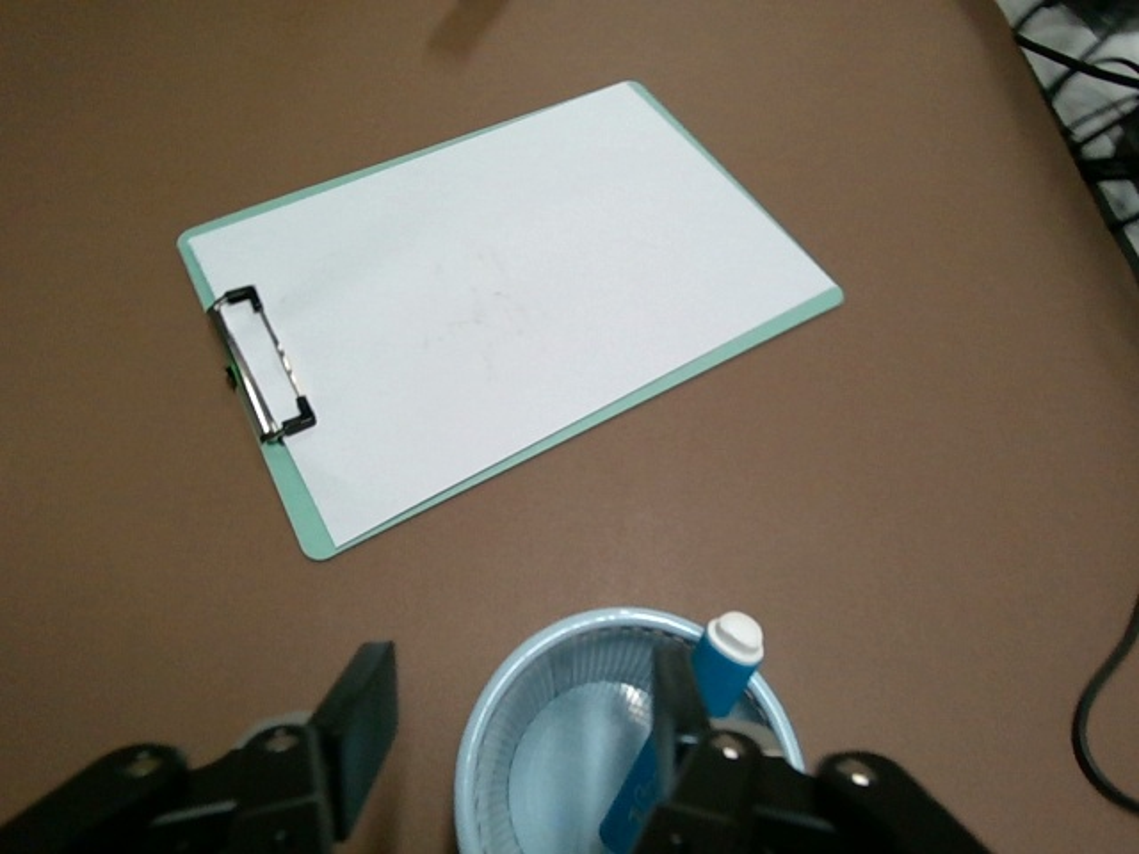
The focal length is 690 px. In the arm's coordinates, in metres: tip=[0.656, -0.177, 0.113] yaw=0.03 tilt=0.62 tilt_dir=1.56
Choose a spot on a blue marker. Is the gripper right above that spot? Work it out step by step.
Blue marker: at (723, 676)
Going straight down, the gripper lands at: (533, 712)
Gap right in the picture ~ 0.045 m
Gap up in the picture ~ 0.000 m
Picture right, in the arm's axes = (cos(yaw), sin(yaw)) = (cos(0.03), sin(0.03)) = (1.000, 0.030)
Picture up, in the arm's axes = (-sin(yaw), cos(yaw)) = (-0.030, 1.000)
Move = gap right * picture right + gap up * picture up = 0.045 * (1.000, 0.030) + 0.000 * (-0.030, 1.000) = (0.045, 0.001) m
Goal = tip + move = (0.656, -0.177) + (0.045, 0.001) = (0.701, -0.176) m
Length of the move = sqrt(0.045**2 + 0.001**2) = 0.045 m
Lined up (within 0.02 m)? 0.045 >= 0.02, so no
